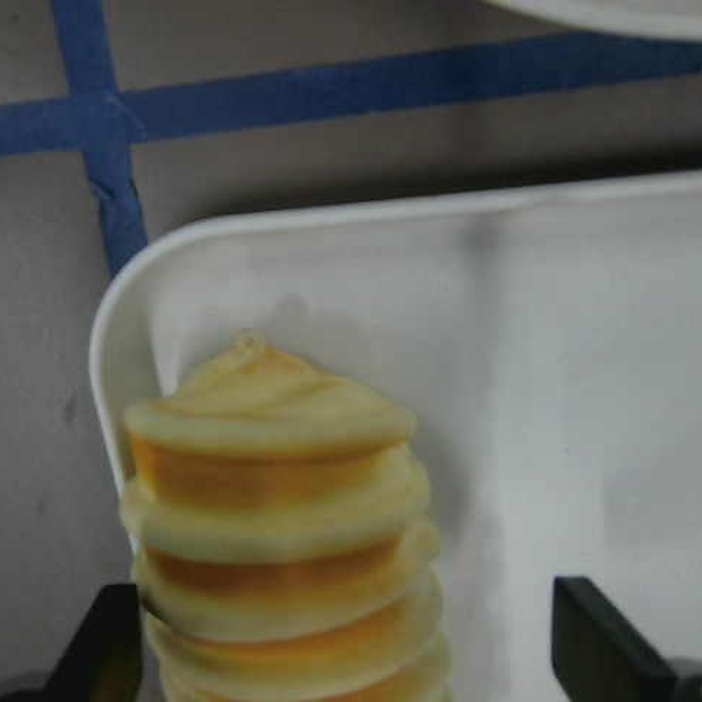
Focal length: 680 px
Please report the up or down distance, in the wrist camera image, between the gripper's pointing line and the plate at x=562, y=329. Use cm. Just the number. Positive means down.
-6.4

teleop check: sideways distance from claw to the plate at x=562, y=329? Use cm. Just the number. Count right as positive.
+4.5

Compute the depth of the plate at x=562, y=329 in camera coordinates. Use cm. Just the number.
14.4

